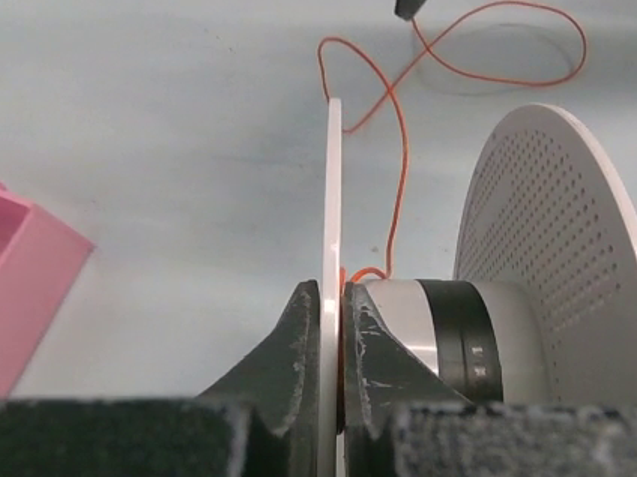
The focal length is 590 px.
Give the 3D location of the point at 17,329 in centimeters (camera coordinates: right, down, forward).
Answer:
(-19.8, 6.0, 39.2)

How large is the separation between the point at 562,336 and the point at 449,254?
236 mm

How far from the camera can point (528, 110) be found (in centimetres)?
17.1

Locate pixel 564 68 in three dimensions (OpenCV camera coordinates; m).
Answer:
(0.179, -0.125, 0.418)

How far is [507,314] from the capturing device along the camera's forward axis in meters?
0.168

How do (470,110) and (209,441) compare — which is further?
(470,110)

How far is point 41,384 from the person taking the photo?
1.328ft

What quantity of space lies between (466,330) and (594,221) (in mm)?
49

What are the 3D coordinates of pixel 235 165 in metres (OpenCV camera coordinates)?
(-0.062, -0.055, 0.440)

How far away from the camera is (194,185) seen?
441 millimetres

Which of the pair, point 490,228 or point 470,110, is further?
point 470,110

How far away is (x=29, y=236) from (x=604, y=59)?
41.3 cm

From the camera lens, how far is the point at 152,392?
388 mm

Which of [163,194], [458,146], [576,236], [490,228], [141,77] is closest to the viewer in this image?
[576,236]

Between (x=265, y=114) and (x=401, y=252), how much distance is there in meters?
0.155

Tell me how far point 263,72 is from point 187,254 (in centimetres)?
15.9

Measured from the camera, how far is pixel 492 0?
45.1 cm

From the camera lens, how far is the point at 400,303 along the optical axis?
173mm

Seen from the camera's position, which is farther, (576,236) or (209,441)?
(576,236)

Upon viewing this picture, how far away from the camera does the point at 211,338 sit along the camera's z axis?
0.394 metres

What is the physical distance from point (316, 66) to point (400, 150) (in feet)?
0.338

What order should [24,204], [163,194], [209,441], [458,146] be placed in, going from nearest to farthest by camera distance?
[209,441]
[24,204]
[458,146]
[163,194]

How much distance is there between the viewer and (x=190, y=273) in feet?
1.360
